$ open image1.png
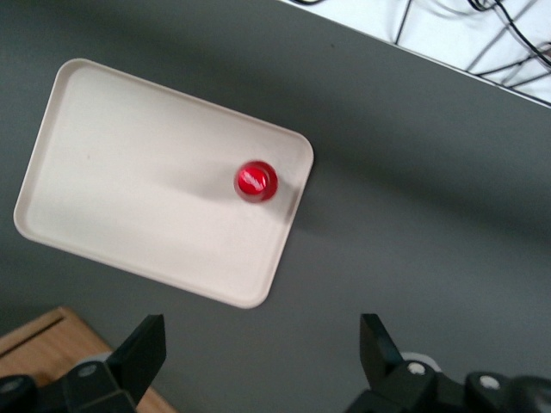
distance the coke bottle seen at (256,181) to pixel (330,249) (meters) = 0.195
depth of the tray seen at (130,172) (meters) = 0.482
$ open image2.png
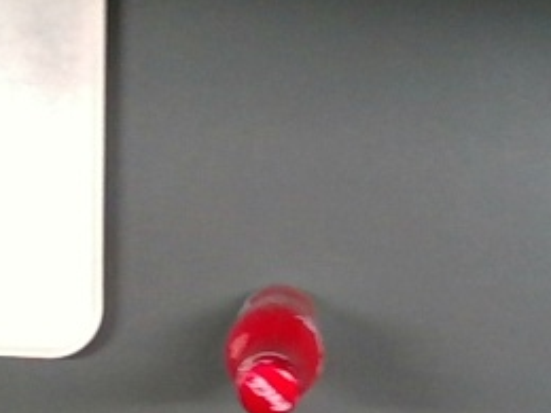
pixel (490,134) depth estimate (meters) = 0.533
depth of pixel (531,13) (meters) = 0.532
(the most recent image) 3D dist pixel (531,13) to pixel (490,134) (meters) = 0.078
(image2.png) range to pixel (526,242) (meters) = 0.533
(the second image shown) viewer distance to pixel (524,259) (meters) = 0.534
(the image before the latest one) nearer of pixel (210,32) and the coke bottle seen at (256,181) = coke bottle seen at (256,181)
